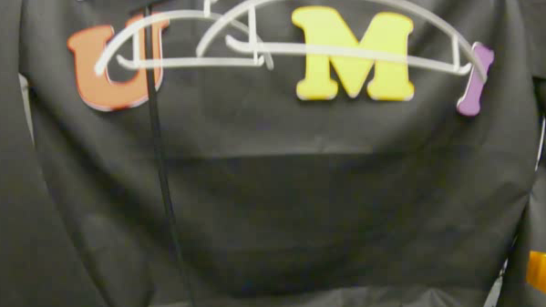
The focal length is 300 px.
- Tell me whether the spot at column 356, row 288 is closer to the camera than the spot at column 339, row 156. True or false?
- False.
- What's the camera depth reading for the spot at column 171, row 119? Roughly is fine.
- 0.69 meters.
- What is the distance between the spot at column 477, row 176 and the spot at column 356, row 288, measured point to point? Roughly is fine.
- 0.64 meters.
